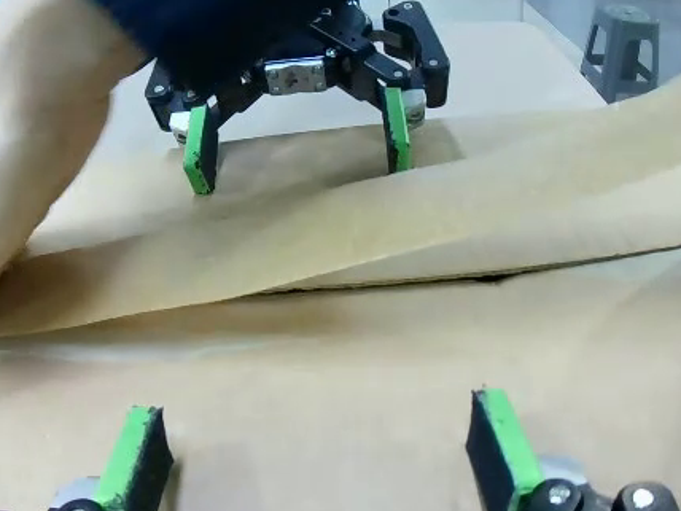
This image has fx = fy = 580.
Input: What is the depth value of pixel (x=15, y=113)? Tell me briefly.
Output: Roughly 16.2 cm from the viewpoint.
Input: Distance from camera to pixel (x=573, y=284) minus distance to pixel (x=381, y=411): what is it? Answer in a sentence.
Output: I'd say 5.2 cm.
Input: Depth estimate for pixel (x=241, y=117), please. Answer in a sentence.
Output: That's 55.6 cm.
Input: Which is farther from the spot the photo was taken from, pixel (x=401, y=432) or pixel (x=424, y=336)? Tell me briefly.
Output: Probably pixel (x=424, y=336).
